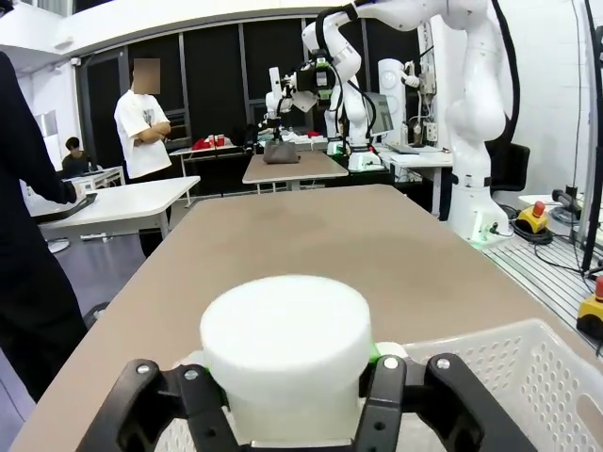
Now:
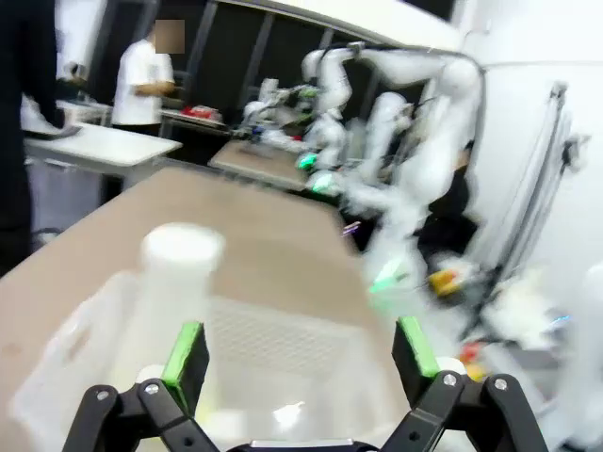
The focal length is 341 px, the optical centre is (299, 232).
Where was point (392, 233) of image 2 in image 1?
[464, 188]
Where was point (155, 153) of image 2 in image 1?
[181, 191]
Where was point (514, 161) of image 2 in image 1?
[534, 78]
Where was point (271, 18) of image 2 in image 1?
[242, 28]
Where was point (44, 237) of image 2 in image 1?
[97, 316]
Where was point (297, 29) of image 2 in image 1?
[274, 28]
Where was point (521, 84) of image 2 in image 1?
[509, 0]
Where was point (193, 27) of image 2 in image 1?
[174, 63]
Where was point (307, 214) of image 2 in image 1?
[370, 197]
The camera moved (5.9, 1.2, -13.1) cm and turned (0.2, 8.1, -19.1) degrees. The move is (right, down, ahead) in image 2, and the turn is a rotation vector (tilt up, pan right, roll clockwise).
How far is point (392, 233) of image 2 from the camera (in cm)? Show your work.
Match in image 1: (464, 188)
Lens distortion: too large to triangulate
Depth by eye ≈ 103.3 cm
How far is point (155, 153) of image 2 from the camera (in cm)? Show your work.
Match in image 1: (181, 191)
Lens distortion: too large to triangulate
Depth by eye ≈ 129.9 cm
